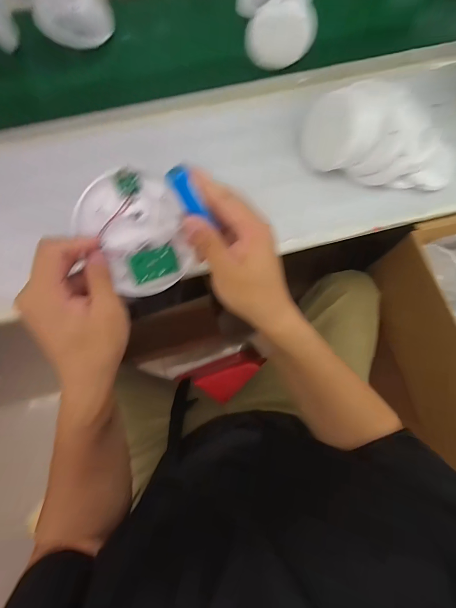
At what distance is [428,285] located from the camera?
18.86 inches

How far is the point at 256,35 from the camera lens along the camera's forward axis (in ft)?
1.66

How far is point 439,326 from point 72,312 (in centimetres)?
51.8

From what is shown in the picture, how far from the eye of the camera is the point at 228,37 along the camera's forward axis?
643 mm

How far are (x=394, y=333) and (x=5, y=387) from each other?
55.97 inches

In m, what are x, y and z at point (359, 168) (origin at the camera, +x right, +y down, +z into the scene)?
(0.204, -0.211, 0.447)

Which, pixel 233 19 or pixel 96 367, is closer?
pixel 96 367

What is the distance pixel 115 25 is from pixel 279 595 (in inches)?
34.27

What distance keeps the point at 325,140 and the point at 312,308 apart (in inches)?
11.68

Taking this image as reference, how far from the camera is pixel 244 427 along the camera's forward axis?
0.44 meters

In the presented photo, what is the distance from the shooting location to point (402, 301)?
52.3 centimetres

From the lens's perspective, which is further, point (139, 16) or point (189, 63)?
point (189, 63)

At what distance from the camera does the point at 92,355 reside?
0.24 meters

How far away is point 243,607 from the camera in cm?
18.5

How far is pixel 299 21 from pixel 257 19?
0.07m

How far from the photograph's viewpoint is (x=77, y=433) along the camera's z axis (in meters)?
0.27

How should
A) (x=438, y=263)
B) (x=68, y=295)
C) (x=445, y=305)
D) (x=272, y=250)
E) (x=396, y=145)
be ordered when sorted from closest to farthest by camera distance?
1. (x=68, y=295)
2. (x=272, y=250)
3. (x=396, y=145)
4. (x=445, y=305)
5. (x=438, y=263)

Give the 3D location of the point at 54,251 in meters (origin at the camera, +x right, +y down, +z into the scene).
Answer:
(-0.127, -0.039, 0.213)

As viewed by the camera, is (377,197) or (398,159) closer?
(398,159)

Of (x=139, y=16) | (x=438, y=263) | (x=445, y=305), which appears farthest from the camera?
(x=139, y=16)

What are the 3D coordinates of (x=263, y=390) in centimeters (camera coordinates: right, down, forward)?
(6.9, 16.8, 57.6)

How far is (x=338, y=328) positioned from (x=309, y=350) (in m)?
0.29

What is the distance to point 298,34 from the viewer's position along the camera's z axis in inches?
19.81
